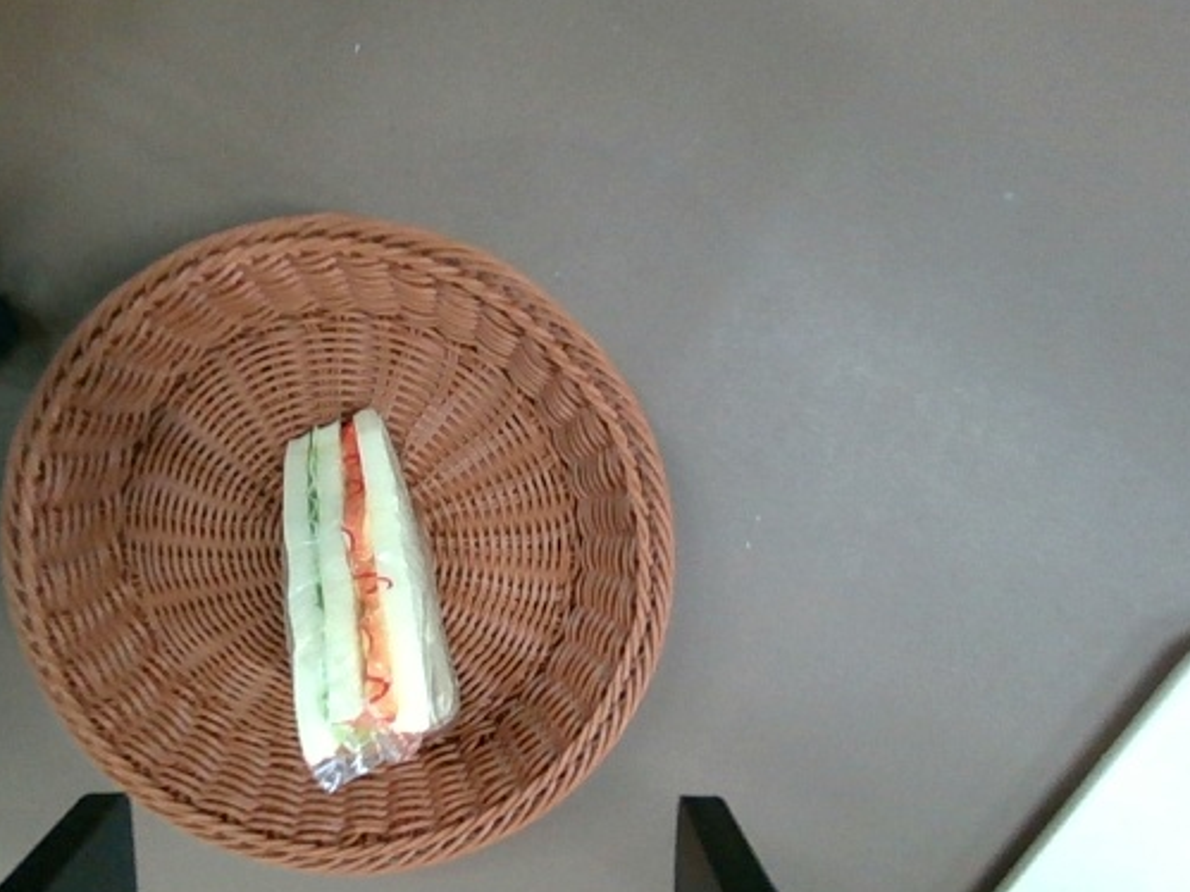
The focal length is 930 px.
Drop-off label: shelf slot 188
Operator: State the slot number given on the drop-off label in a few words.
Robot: Slot 188
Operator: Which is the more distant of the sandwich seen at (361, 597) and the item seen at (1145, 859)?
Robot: item seen at (1145, 859)
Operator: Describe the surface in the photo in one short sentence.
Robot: It is a plain, matte grey surface with a few tiny light specks.
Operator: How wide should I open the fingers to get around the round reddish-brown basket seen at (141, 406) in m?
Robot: 0.289
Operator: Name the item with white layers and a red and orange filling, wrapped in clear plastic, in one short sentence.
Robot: It is a sandwich.
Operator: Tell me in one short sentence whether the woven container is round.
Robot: Yes, the woven container is round.
